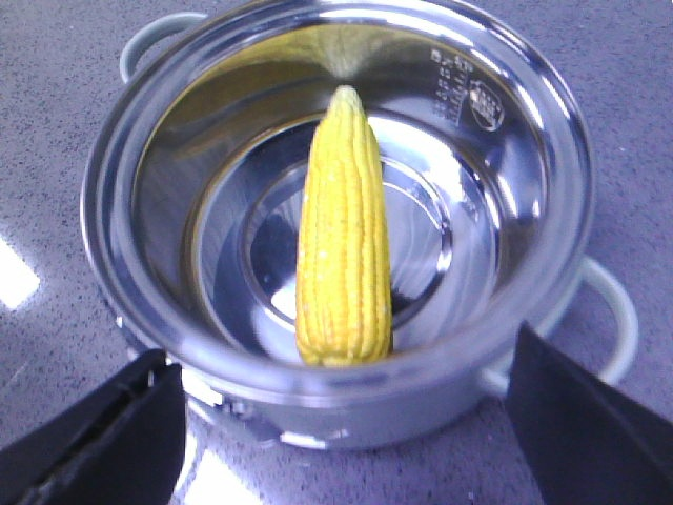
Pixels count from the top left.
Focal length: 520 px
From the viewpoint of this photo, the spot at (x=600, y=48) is 0.43 metres away.
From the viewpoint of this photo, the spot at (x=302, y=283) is 0.26 metres away.
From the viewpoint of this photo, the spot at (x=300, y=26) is 0.29 metres away.
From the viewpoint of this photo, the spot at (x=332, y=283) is 0.26 metres away.
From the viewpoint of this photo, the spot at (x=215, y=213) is 0.32 metres away.
